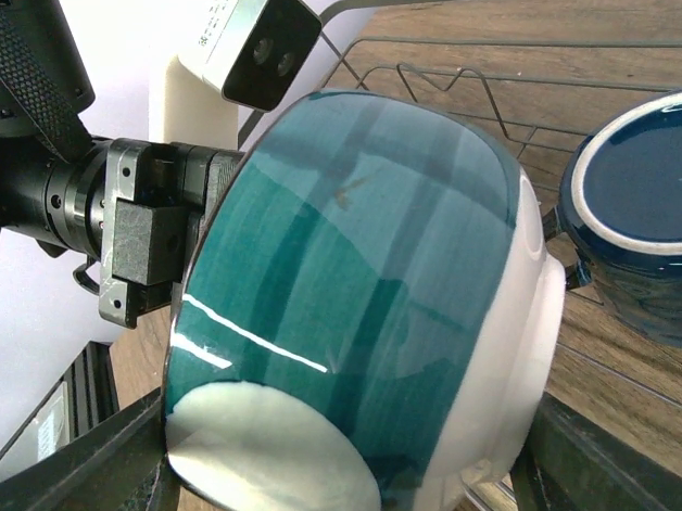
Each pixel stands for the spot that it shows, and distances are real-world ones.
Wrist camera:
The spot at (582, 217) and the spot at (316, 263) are 137 mm apart.
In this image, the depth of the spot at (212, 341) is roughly 80 mm.
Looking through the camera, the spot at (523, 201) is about 89 mm away.
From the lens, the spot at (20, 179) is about 182 mm away.
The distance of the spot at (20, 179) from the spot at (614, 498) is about 228 mm.
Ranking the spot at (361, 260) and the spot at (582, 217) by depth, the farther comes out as the spot at (582, 217).
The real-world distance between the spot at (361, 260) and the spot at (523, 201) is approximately 39 mm.
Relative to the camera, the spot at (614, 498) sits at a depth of 68 mm.
